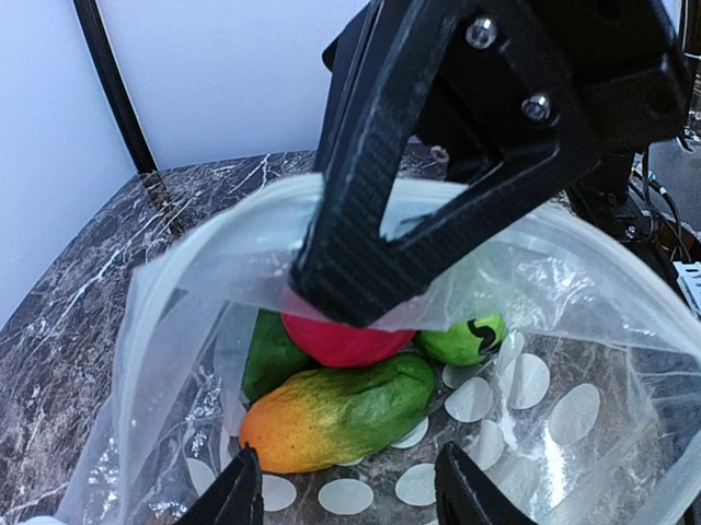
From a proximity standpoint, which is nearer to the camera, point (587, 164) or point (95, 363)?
point (587, 164)

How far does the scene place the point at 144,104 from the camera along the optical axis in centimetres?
62.4

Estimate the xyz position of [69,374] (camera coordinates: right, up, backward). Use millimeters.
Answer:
(-267, -109, -292)

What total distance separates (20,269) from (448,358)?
592 millimetres

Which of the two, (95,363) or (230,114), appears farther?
(230,114)

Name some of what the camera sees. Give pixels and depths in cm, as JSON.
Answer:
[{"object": "zip-top bag", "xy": [548, 416], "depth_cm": 20.3}, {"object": "fake food", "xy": [341, 410], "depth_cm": 18.1}]

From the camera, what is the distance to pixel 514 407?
21.4 centimetres

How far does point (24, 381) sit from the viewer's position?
29.0cm

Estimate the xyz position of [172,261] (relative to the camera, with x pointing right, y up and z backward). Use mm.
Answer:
(-28, 0, -59)

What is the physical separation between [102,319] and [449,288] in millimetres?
386

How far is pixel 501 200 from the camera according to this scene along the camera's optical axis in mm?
73

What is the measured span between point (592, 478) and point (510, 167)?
0.207 m

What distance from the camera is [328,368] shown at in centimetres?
20.2

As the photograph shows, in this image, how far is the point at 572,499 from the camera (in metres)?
0.160

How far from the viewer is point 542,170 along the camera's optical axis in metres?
0.074

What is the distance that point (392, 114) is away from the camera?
0.062 m

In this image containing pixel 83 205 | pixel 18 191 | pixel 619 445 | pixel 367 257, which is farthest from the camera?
pixel 83 205

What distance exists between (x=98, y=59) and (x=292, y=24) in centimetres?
38.6
